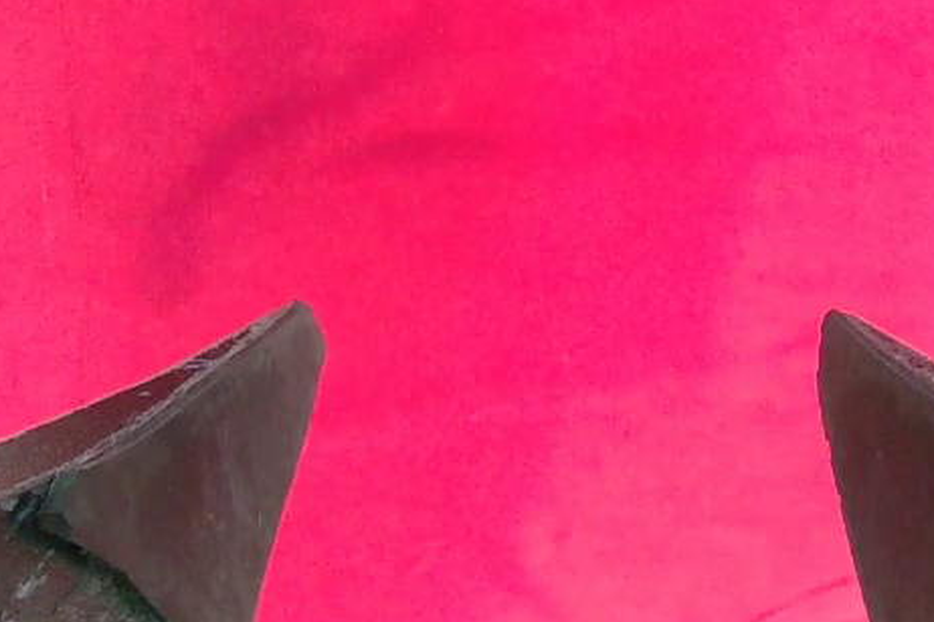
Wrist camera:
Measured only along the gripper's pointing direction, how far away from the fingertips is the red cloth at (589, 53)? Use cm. 8.9 centimetres.
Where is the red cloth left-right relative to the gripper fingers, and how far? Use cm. 0.5 centimetres right.
